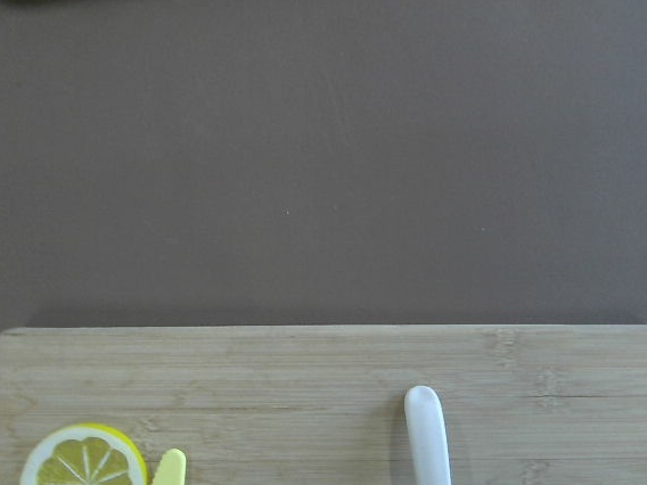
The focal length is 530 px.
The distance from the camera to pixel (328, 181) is 0.279 m.
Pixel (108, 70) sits 0.283 m from the camera.
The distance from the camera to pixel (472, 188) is 0.280 m.
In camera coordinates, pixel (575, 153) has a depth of 0.281 m.
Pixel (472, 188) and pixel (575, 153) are 0.059 m apart.
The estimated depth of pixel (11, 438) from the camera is 0.253 m.
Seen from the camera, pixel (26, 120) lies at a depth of 0.281 m.
